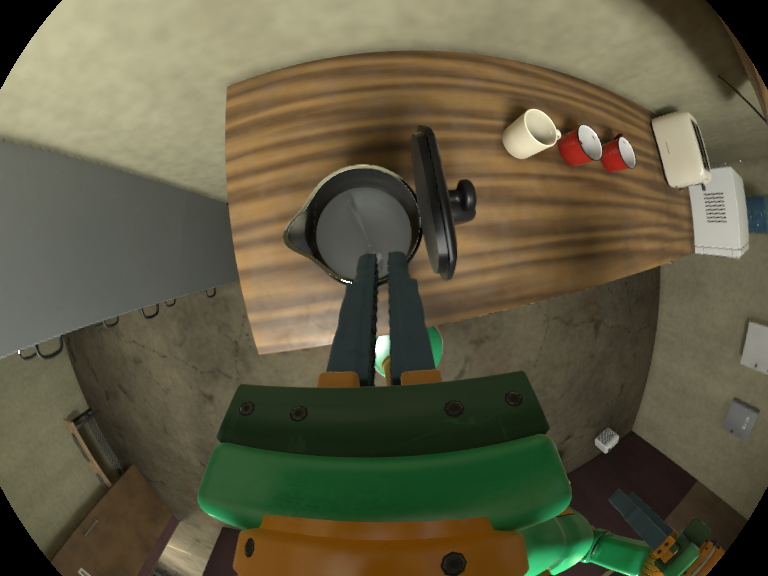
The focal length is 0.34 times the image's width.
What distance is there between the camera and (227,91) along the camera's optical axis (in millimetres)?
384

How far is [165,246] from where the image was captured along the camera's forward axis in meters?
0.713

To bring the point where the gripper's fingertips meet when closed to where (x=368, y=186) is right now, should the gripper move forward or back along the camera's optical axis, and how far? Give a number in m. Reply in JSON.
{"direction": "forward", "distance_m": 0.205}

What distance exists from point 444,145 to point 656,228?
0.796 meters

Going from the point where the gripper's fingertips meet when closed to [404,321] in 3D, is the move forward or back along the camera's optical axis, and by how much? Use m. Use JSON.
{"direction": "back", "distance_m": 0.067}

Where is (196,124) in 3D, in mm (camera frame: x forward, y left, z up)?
(472, 503, 438)

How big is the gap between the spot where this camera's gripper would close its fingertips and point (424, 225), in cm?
6.4

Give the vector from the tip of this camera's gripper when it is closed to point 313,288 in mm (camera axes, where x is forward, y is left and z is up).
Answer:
(292, 127, -16)

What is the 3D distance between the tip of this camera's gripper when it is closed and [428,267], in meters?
0.314

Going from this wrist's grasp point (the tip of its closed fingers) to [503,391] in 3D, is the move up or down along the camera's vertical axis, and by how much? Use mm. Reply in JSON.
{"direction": "down", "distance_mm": 41}

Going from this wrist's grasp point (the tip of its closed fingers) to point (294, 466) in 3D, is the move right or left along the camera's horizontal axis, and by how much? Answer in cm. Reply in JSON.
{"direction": "left", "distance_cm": 1.8}

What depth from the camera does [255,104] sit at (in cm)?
39.8

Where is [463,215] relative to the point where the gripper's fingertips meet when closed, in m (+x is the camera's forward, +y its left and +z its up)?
(0.090, -0.084, 0.061)

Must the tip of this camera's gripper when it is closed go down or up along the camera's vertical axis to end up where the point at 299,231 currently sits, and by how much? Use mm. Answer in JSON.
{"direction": "up", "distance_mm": 44}

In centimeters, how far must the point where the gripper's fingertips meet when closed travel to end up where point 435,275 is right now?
31.9

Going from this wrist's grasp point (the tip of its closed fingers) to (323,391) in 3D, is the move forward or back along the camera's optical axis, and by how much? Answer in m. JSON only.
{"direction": "back", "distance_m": 0.106}

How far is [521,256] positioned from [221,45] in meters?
0.725

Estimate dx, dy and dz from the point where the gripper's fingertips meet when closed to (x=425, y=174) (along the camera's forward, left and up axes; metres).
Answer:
(-0.022, -0.026, 0.053)

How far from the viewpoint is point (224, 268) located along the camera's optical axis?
1157 millimetres

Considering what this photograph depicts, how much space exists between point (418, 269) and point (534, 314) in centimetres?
137.7
